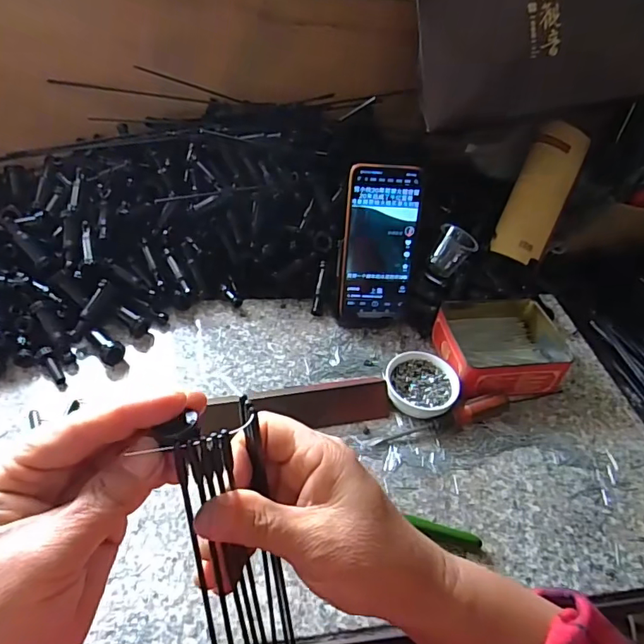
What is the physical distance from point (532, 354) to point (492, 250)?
7.45 inches

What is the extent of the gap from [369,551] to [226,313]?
391 mm

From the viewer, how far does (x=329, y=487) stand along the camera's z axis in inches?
9.13

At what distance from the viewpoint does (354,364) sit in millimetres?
529

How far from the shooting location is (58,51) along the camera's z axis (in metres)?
0.61

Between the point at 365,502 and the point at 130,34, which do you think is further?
the point at 130,34

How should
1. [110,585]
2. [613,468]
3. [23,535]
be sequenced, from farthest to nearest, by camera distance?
[613,468]
[110,585]
[23,535]

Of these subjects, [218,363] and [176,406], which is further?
[218,363]

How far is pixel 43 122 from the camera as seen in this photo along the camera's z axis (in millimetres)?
650

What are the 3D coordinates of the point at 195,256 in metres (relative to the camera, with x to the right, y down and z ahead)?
(-0.146, -0.076, 0.569)

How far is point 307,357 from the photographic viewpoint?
0.53 meters

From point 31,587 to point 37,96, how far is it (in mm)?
660

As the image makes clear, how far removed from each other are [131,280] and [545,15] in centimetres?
55.9

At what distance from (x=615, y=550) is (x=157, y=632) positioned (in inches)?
14.44

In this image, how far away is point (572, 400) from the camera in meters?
0.53

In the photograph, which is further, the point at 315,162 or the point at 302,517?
the point at 315,162

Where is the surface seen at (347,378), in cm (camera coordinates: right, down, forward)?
(2.7, 5.9, 51.5)

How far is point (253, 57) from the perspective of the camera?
64.9 cm

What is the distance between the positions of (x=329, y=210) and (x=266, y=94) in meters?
0.22

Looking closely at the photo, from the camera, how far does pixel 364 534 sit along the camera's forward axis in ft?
0.73

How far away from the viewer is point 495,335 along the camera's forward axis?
575 mm

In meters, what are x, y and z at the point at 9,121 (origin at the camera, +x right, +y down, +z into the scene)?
(-0.408, -0.262, 0.643)

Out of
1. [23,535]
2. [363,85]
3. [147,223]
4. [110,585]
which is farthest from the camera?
[363,85]
